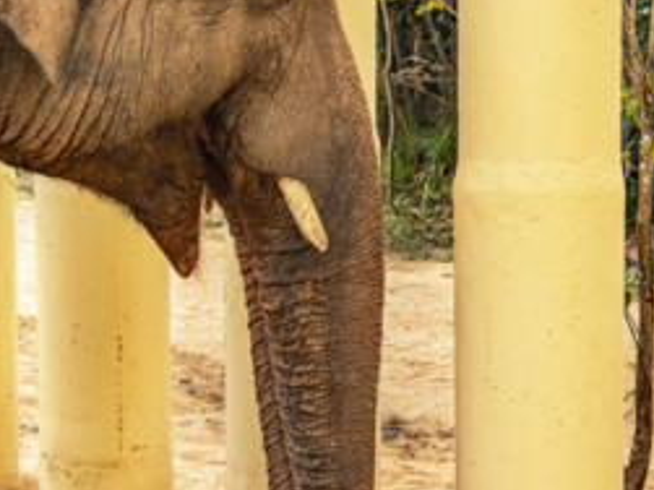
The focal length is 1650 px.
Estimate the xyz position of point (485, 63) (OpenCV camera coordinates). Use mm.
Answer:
(393, -447, 4058)

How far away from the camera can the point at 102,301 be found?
5717 millimetres

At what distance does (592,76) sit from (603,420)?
0.86m

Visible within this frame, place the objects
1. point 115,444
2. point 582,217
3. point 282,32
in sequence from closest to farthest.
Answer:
point 282,32, point 582,217, point 115,444

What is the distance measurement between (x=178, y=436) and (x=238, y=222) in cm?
444

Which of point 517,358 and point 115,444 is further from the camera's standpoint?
point 115,444

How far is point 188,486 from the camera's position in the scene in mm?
6789

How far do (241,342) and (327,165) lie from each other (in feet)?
4.30

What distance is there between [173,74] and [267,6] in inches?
9.7

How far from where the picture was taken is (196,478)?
693cm

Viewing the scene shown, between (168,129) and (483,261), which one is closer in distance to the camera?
(168,129)

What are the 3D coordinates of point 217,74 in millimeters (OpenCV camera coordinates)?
(-220, -344, 3339)

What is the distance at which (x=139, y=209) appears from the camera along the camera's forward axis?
357cm

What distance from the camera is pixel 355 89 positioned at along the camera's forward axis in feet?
11.5

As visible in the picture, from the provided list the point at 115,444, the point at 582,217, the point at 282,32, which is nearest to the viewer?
the point at 282,32

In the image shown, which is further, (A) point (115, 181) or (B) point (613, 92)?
(B) point (613, 92)

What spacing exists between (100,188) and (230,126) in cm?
33

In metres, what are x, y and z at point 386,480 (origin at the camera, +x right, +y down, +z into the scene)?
(0.25, 0.99, 6.92)

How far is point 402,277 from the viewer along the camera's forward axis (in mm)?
11620

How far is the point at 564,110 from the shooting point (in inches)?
158

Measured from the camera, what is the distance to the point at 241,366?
4.72 metres

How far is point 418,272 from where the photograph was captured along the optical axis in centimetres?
1177

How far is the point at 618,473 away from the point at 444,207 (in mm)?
9843
